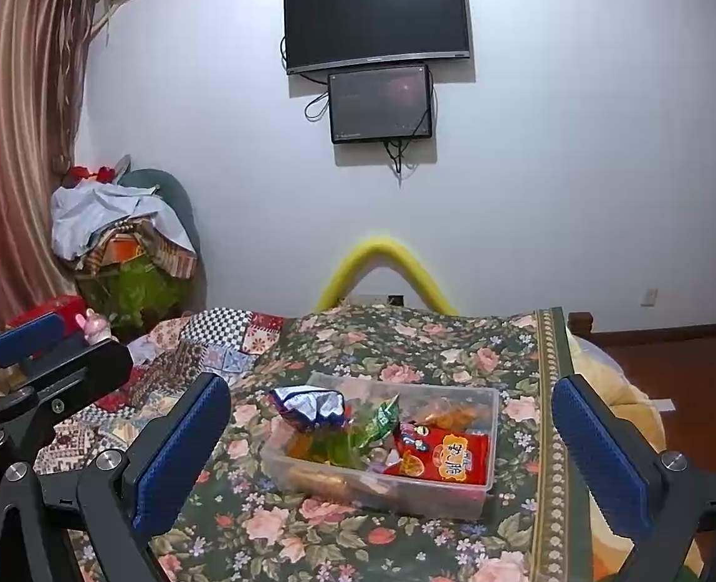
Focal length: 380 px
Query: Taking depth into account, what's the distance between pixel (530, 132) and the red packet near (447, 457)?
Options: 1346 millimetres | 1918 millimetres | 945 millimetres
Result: 1346 millimetres
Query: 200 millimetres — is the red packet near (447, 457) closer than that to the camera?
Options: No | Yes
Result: No
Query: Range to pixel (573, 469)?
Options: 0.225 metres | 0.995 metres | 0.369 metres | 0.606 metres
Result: 0.369 metres
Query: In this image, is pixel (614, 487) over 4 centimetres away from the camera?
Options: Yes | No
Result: Yes
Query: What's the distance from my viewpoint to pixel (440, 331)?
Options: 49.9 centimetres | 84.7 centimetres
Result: 84.7 centimetres
